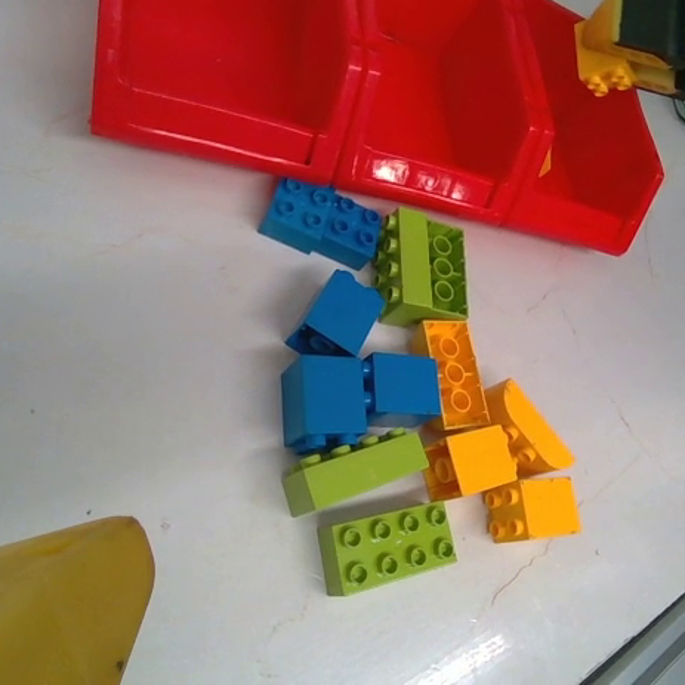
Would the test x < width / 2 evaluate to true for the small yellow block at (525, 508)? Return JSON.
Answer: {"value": "no"}
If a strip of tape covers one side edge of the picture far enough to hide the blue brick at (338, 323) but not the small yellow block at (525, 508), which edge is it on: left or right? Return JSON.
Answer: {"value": "left"}
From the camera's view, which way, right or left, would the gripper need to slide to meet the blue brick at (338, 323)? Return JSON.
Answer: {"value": "left"}
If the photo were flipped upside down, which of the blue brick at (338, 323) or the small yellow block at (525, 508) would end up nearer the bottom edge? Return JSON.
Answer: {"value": "the blue brick"}
